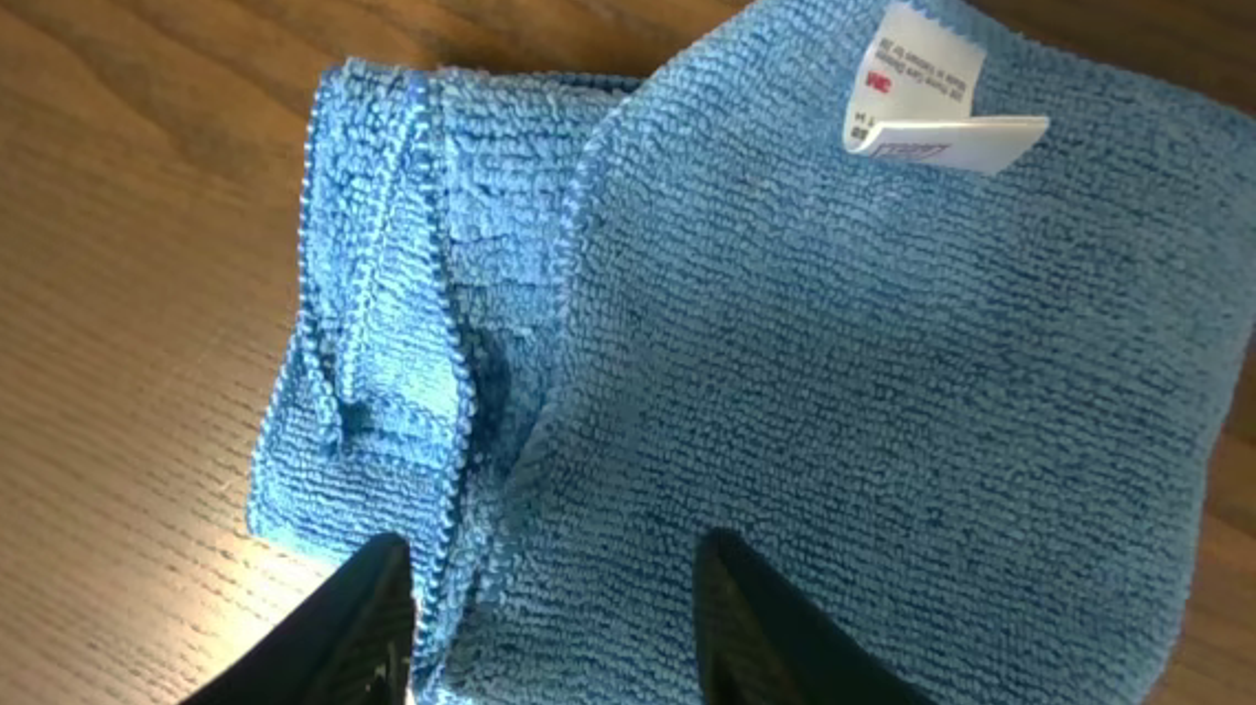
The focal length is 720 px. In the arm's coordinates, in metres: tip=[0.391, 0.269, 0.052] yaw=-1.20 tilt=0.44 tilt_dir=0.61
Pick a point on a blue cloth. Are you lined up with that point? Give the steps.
Blue cloth: at (675, 324)
Where the gripper would land: (554, 552)
Offset right in the picture ≈ 0.018 m
Offset up in the picture ≈ 0.034 m
Picture right, in the arm's axes = (cos(yaw), sin(yaw)) = (cos(-1.20), sin(-1.20)) = (0.362, -0.932)
Picture up, in the arm's axes = (-sin(yaw), cos(yaw)) = (0.932, 0.362)
Move = offset right × picture right + offset up × picture up = 0.018 × (0.362, -0.932) + 0.034 × (0.932, 0.362) = (0.038, -0.004) m
Target = tip + move = (0.391, 0.269) + (0.038, -0.004) = (0.429, 0.265) m
Length of the move = √(0.038² + (-0.004)²) = 0.038 m
Lined up (within 0.02 m)? 0.038 ≥ 0.02, so no
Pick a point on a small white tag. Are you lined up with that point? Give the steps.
Small white tag: at (911, 124)
Where the gripper would land: (554, 552)
Offset right in the picture ≈ 0.053 m
Offset up in the picture ≈ 0.065 m
Picture right, in the arm's axes = (cos(yaw), sin(yaw)) = (cos(-1.20), sin(-1.20)) = (0.362, -0.932)
Picture up, in the arm's axes = (-sin(yaw), cos(yaw)) = (0.932, 0.362)
Move = offset right × picture right + offset up × picture up = 0.053 × (0.362, -0.932) + 0.065 × (0.932, 0.362) = (0.080, -0.026) m
Target = tip + move = (0.391, 0.269) + (0.080, -0.026) = (0.471, 0.243) m
Length of the move = √(0.080² + (-0.026)²) = 0.084 m
Lined up (within 0.02 m)? 0.084 ≥ 0.02, so no
